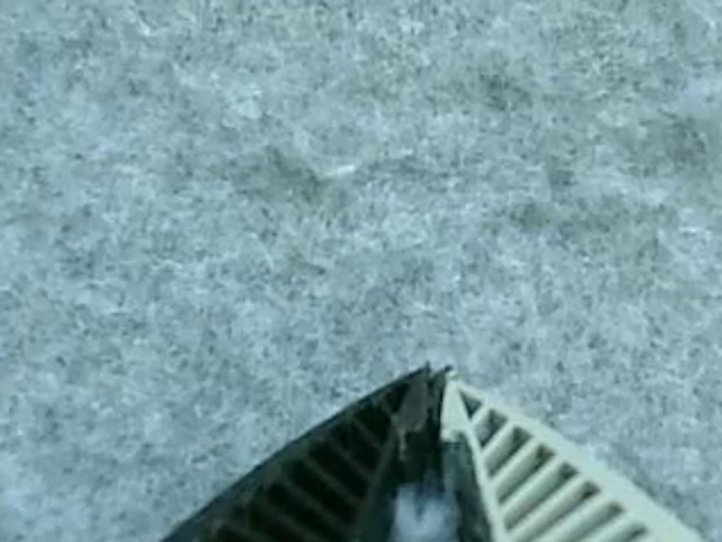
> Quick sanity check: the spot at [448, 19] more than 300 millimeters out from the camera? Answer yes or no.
no
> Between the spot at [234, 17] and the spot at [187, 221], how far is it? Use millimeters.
31 millimeters
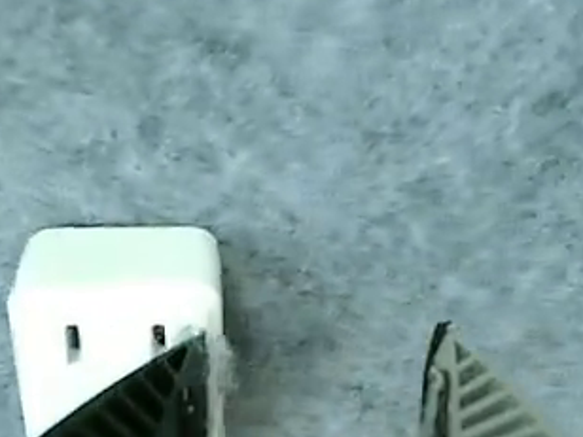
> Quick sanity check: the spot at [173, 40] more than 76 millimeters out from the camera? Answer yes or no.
yes
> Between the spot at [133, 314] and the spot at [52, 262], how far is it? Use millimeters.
15 millimeters
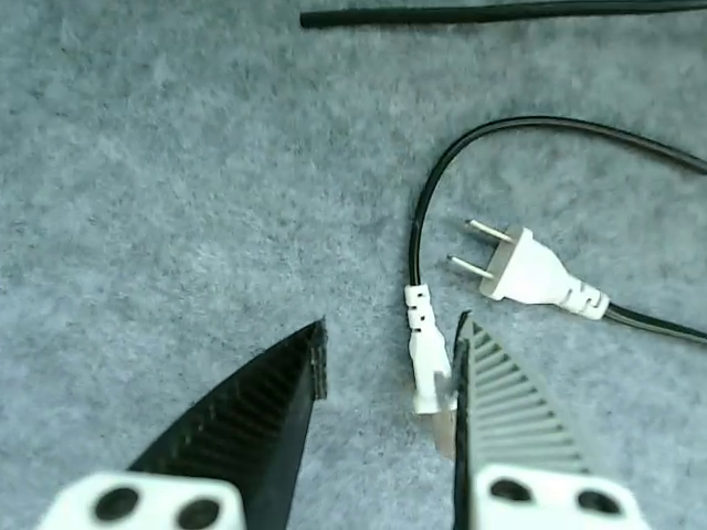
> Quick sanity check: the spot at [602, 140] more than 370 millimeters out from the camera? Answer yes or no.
no
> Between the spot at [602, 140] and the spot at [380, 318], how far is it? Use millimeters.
91 millimeters
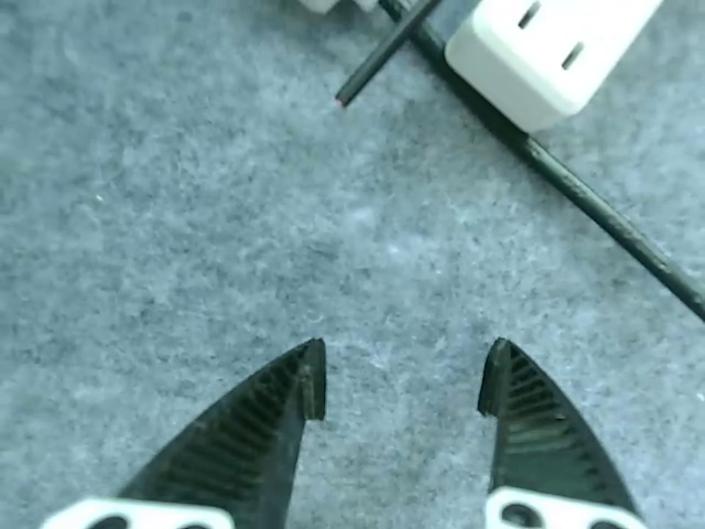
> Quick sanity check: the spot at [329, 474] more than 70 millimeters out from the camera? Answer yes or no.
yes
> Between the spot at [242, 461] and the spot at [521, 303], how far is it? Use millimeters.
104 millimeters
